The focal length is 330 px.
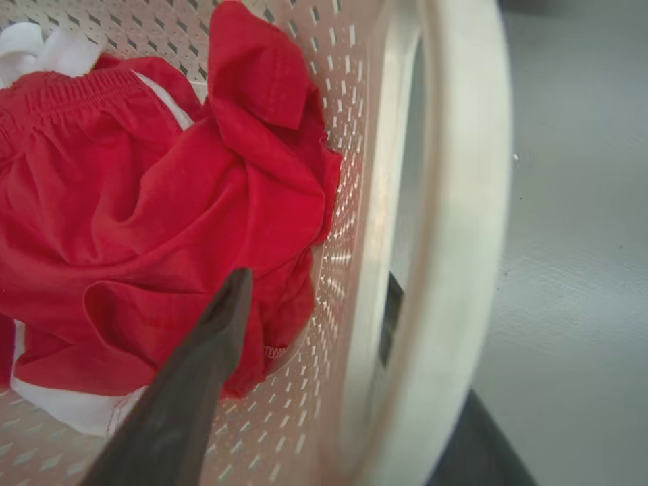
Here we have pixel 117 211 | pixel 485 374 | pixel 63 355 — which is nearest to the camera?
pixel 117 211

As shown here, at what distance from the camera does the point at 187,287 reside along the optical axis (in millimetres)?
153

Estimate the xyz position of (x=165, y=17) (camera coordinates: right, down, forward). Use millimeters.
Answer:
(-76, -107, 162)

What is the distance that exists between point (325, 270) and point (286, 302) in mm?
27

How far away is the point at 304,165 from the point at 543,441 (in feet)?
0.71

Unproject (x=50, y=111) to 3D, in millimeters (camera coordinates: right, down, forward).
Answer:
(-123, -59, 149)

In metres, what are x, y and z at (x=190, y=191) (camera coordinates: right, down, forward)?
(-0.060, -0.023, 0.152)

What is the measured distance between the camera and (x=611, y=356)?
19.2cm

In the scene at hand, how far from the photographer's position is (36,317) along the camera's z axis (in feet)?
0.57

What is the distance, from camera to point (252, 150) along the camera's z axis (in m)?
0.16

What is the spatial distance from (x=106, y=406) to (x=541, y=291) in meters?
0.25

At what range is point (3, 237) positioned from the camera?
0.509ft

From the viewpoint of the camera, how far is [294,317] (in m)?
0.18

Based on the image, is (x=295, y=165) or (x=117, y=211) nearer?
(x=117, y=211)

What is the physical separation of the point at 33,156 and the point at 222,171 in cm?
8.2

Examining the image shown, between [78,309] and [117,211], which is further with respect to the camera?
[78,309]

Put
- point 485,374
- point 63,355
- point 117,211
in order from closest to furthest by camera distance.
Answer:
point 117,211 < point 63,355 < point 485,374

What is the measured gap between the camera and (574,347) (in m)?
0.20

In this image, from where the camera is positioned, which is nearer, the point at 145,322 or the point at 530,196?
the point at 145,322

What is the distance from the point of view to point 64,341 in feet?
0.57

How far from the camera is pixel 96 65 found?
0.18 metres

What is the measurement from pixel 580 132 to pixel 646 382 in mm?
160

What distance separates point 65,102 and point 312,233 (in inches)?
5.03
